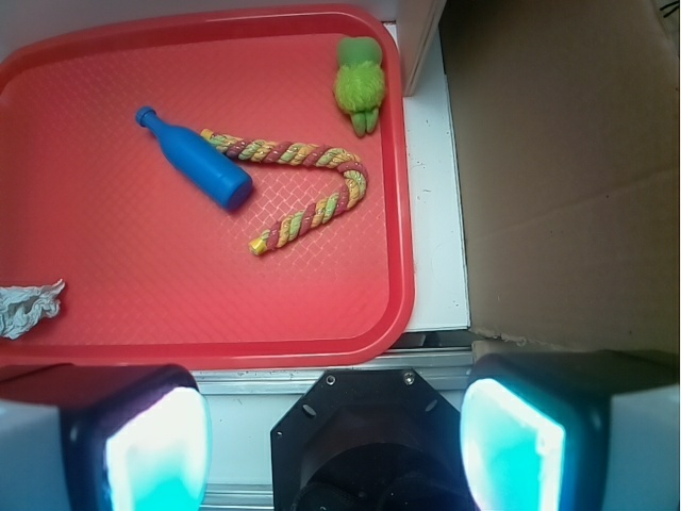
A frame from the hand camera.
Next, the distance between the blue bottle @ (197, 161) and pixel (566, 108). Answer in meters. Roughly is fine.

I'd say 0.24 m.

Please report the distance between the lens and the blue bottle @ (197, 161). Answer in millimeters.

I'd estimate 269 mm.

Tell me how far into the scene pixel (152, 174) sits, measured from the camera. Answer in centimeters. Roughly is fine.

About 30 cm.

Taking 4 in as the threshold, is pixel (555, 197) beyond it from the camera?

yes

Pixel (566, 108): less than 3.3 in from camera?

no

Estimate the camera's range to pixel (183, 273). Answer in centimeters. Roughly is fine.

I'd say 29 cm.

